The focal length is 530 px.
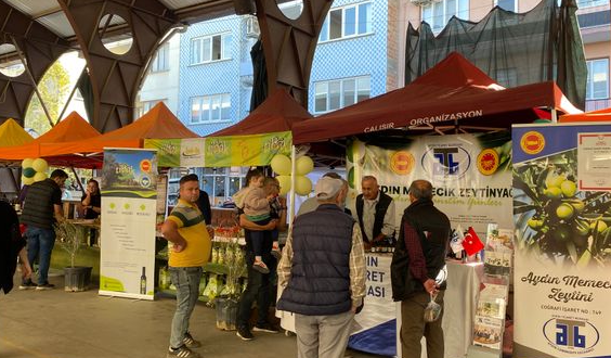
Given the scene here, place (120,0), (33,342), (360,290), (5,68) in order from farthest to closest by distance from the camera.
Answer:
(5,68) → (120,0) → (33,342) → (360,290)

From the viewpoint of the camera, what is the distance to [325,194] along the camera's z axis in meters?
3.08

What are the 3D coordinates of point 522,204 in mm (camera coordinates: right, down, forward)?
(1503, 176, 3600)

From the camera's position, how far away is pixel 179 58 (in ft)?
74.5

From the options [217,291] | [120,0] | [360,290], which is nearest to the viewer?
[360,290]

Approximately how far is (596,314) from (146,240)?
5.25 meters

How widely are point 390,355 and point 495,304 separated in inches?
51.7

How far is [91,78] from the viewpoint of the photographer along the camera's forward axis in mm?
11400

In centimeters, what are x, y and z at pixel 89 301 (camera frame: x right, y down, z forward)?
(-269, 152, 663)

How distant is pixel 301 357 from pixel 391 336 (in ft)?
5.28

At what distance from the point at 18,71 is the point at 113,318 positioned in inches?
518

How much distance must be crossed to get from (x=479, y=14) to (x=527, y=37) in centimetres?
777

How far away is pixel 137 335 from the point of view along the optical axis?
5163mm

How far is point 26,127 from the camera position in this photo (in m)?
24.5

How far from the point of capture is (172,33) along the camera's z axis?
12.4 meters

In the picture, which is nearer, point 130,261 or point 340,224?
point 340,224

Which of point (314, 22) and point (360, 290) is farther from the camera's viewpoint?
point (314, 22)

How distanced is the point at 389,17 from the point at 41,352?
14527mm

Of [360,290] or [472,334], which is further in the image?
[472,334]

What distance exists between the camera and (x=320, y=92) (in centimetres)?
1807

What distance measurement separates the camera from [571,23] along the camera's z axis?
7.04 meters

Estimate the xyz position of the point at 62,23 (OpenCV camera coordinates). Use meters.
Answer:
(-6.39, -4.09, 13.95)

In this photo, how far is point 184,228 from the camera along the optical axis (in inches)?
168
